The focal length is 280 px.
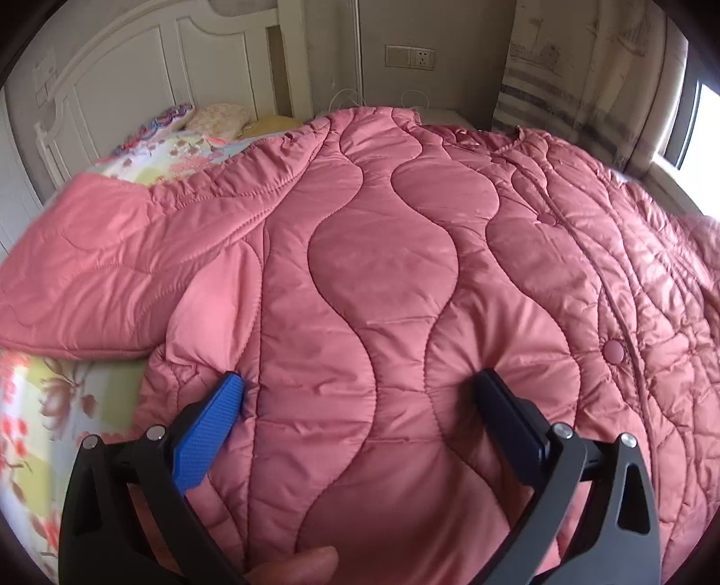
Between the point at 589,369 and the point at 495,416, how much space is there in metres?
0.061

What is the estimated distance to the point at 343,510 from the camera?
72mm

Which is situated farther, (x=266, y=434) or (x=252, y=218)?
(x=252, y=218)

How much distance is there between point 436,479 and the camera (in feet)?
0.255

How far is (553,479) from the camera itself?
0.044 meters

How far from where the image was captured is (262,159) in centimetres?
20.3

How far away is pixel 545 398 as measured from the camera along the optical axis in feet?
0.292

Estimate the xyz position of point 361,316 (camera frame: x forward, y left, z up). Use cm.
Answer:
(12.0, -0.1, -0.9)

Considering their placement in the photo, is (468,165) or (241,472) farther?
(468,165)

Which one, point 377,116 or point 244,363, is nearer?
point 244,363

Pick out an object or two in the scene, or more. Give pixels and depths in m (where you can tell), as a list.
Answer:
- bed [54, 405]
- pink quilted coat [383, 292]: 0.127 m

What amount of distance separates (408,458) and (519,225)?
0.499 ft

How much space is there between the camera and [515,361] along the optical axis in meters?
0.100

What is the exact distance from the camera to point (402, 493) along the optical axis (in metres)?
0.075

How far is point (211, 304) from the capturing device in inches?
4.65

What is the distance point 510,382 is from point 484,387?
14 mm

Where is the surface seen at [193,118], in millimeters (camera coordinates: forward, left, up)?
(645, 534, 575)

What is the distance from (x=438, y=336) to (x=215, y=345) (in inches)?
3.75
